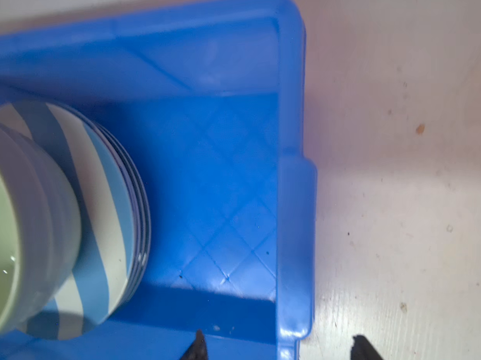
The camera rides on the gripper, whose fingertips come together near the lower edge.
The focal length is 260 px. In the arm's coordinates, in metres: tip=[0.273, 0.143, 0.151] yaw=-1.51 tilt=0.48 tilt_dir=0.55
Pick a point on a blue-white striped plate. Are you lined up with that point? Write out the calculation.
Blue-white striped plate: at (89, 296)
Where the gripper would land: (296, 301)
Error right in the picture ≈ -0.200 m
Error up in the picture ≈ -0.036 m
Picture right, in the arm's axes = (cos(yaw), sin(yaw)) = (cos(-1.51), sin(-1.51)) = (0.061, -0.998)
Picture up, in the arm's axes = (-sin(yaw), cos(yaw)) = (0.998, 0.061)
Move = error right × picture right + error up × picture up = -0.200 × (0.061, -0.998) + (-0.036) × (0.998, 0.061) = (-0.048, 0.197) m
New position = tip + move = (0.273, 0.143) + (-0.048, 0.197) = (0.225, 0.340) m
Length of the move = √((-0.048)² + 0.197²) = 0.203 m
Lined up (within 0.02 m)? 0.203 ≥ 0.02, so no
